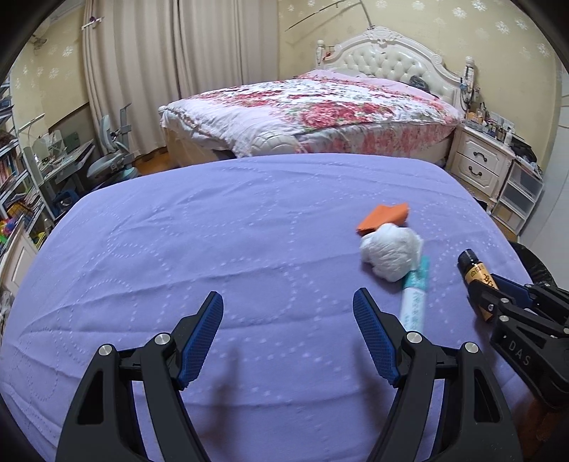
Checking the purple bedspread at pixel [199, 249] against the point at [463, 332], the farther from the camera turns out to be the purple bedspread at pixel [199, 249].
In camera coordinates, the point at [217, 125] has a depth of 53.8 cm.
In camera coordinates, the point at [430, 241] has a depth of 18.6 cm.
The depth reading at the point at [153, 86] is 161.4 cm.
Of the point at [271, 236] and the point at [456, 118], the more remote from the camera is the point at [456, 118].
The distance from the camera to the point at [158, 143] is 210.6 cm.
